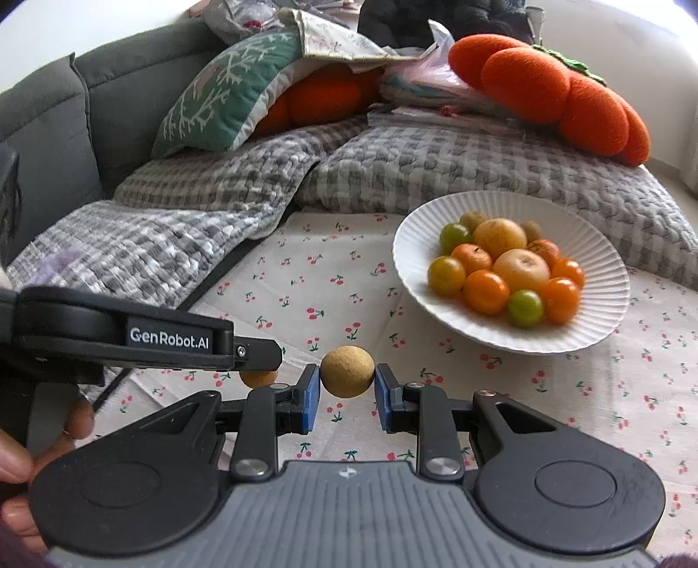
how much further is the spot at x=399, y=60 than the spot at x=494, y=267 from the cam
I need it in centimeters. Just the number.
23.4
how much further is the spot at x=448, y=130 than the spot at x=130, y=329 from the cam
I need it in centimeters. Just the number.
32.6
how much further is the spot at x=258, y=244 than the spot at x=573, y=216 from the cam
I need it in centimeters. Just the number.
12.0
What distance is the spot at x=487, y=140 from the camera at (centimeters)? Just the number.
37.3
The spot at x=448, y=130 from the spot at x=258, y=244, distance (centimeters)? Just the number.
30.9
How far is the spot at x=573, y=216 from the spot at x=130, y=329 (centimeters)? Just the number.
36.1
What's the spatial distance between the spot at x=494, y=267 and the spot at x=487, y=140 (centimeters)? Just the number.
24.5
